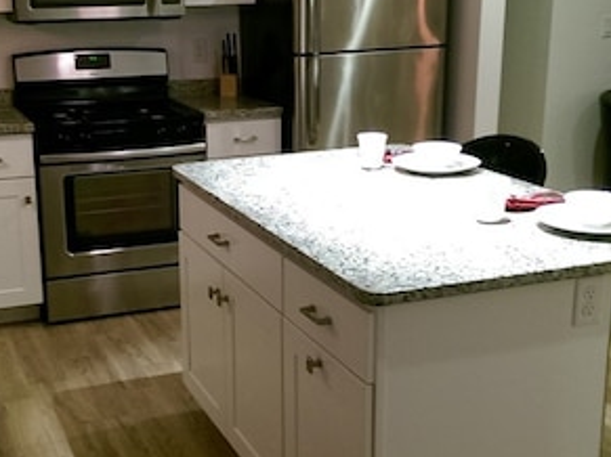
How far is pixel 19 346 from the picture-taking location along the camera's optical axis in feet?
12.3

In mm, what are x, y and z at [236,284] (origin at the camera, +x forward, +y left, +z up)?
(2481, 192, -153)

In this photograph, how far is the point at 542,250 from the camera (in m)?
2.00

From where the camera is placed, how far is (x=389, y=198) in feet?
8.04

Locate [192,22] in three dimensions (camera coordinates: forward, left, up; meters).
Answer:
(4.51, 0.57, 1.04)

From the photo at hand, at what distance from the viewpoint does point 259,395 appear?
2.43 metres

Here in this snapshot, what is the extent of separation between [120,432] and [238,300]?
2.77 ft

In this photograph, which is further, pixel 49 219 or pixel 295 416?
pixel 49 219

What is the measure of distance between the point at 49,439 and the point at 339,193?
1.33m

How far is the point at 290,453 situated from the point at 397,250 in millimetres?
629

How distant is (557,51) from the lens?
5.27 metres

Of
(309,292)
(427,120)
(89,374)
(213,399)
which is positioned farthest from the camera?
(427,120)

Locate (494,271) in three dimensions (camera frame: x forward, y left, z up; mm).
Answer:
(1862, -377, -86)

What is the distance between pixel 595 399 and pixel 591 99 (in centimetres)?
371

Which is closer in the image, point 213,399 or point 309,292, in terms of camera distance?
point 309,292

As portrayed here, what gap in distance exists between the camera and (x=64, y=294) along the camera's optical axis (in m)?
3.94

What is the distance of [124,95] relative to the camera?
4322 mm

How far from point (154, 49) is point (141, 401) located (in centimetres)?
192

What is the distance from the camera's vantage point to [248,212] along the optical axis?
2.29 m

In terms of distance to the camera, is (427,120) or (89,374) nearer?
(89,374)

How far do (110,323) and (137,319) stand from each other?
0.13 m

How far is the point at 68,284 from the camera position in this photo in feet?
12.9

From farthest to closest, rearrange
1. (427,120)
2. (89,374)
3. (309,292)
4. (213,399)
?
(427,120)
(89,374)
(213,399)
(309,292)
